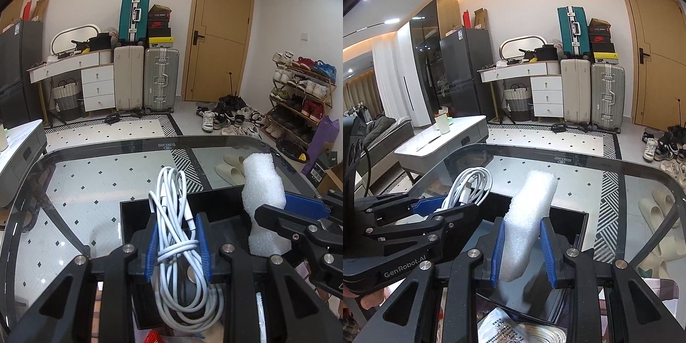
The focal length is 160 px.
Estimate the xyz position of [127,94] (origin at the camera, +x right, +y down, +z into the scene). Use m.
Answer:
(-0.456, -0.788, 1.490)

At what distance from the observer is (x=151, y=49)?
123.8 centimetres

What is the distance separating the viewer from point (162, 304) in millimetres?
82

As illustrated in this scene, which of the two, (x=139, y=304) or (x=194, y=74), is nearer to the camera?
(x=139, y=304)

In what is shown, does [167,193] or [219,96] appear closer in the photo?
[167,193]

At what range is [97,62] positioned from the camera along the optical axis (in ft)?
3.873

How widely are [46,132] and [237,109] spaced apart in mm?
2314

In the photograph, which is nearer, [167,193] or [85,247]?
[167,193]

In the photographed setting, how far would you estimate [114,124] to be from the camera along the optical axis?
1.438 m

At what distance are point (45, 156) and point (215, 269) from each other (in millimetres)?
445

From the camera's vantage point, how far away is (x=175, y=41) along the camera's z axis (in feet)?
5.096

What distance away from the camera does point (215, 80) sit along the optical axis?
1.976m

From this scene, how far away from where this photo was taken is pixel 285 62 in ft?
3.243

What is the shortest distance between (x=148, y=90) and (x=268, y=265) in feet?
5.617

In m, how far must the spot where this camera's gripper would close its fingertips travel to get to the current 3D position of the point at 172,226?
0.030

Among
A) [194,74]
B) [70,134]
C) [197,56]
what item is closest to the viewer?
[70,134]

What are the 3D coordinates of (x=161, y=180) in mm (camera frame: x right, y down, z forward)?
(-8, 7, 125)

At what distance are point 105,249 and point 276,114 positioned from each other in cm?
182.1

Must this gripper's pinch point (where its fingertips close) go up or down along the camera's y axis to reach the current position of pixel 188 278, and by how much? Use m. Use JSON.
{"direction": "down", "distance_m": 0.080}

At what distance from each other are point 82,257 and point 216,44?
7.934 ft

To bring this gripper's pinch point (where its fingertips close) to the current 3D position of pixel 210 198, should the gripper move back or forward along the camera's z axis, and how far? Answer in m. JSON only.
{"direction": "forward", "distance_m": 0.050}

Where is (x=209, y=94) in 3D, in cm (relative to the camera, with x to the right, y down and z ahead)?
(54.3, -112.4, 211.0)

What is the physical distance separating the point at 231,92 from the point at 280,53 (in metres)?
1.134

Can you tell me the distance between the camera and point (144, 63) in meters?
1.323

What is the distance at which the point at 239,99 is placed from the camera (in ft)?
6.440

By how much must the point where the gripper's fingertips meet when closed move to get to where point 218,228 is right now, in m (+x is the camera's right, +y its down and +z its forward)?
(0.061, 0.043, 0.084)

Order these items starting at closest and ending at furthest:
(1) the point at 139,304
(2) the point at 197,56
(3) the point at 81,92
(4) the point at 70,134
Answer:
(1) the point at 139,304 → (4) the point at 70,134 → (3) the point at 81,92 → (2) the point at 197,56
